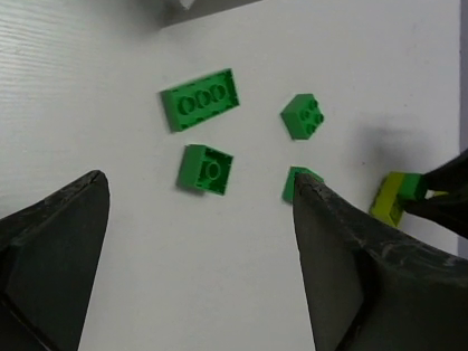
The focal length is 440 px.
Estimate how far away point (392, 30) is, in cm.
55.3
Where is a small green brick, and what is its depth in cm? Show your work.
Pixel: (204, 170)
Edge pixels: (181, 163), (229, 175)
Apparent size = √((229 - 181)² + (175 - 163)²) = 49 px
True size ≈ 3.8 cm
Distance = focal length × true size / apparent size = 440 × 3.8 / 49 = 34.1 cm
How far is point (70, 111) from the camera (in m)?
0.277
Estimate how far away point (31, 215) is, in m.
0.101
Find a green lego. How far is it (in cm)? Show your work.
Pixel: (199, 100)
Edge pixels: (194, 81), (208, 118)
Apparent size = √((208 - 194)² + (118 - 81)²) = 40 px
True size ≈ 3.1 cm
Distance = focal length × true size / apparent size = 440 × 3.1 / 40 = 34.1 cm
